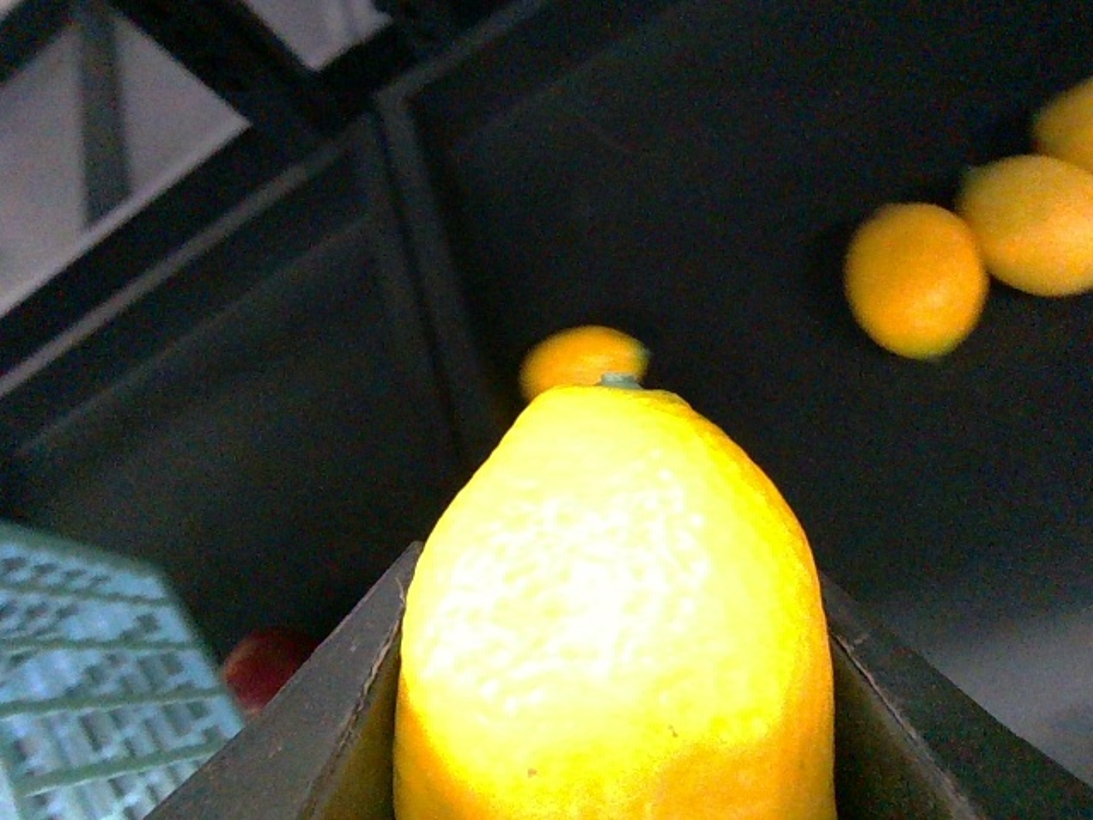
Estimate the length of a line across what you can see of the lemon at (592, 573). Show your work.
Physical size ≈ 4.6 cm
Opposite edges: (415, 573), (817, 573)
Apparent size = 817 − 415 = 402 px
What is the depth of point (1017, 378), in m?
0.368
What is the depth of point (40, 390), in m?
0.744
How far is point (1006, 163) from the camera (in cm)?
37.2
